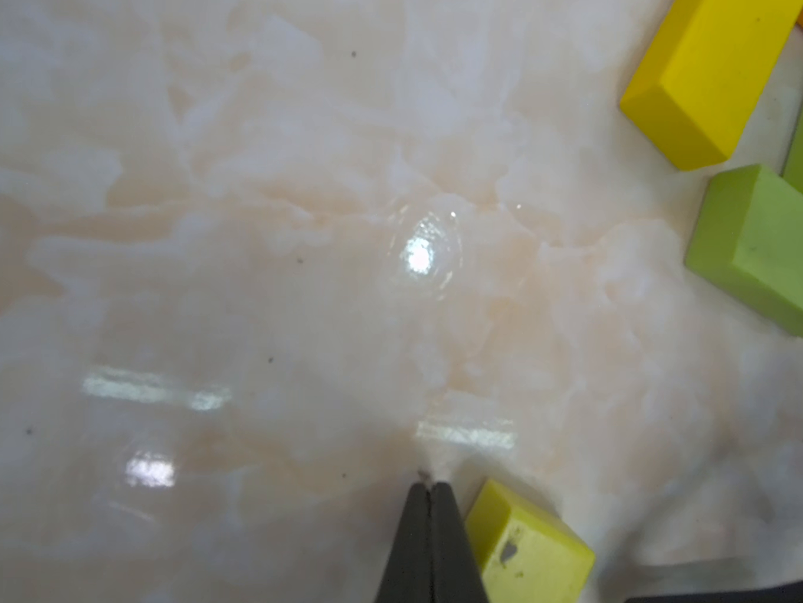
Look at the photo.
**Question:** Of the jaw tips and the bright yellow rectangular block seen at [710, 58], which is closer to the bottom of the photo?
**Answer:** the jaw tips

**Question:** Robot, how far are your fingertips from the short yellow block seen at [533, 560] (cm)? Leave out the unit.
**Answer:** 2.5

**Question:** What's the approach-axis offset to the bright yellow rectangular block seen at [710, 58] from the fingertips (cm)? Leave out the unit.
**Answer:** 5.4

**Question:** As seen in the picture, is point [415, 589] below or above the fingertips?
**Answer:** below

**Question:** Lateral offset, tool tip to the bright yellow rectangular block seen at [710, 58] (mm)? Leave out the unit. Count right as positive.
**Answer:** 72

